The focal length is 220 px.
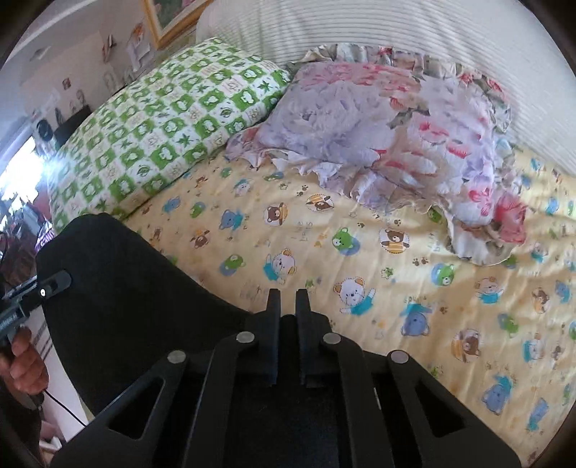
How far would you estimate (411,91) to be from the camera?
21.0 cm

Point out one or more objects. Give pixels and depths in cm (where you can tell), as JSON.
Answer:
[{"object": "flowery pillow", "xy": [378, 122], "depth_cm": 22.3}, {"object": "pants", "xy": [126, 306]}, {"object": "green pillow", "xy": [173, 122], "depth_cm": 32.8}, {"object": "yellow sheet", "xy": [396, 288], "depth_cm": 17.3}]

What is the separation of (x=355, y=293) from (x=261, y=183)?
0.19 meters

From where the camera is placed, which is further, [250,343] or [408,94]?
[408,94]

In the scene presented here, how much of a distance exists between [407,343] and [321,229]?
13.7 cm

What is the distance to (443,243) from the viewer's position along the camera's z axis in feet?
0.60

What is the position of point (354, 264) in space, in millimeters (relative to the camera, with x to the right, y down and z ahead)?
(61, 24, 191)

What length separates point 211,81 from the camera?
0.34 m

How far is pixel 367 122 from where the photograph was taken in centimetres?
23.1

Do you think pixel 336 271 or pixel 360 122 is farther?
pixel 360 122

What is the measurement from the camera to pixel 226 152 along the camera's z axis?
1.205ft

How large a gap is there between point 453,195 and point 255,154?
0.28 metres

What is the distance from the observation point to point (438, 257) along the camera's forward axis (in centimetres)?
17.8

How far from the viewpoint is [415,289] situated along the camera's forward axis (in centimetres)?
17.0

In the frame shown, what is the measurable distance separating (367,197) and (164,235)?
10.46 inches

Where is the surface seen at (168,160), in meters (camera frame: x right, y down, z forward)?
(-0.203, -0.133, 0.328)

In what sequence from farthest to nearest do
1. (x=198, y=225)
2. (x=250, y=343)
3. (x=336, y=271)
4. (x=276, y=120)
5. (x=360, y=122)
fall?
(x=276, y=120), (x=198, y=225), (x=360, y=122), (x=336, y=271), (x=250, y=343)

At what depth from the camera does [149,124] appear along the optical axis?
318 millimetres
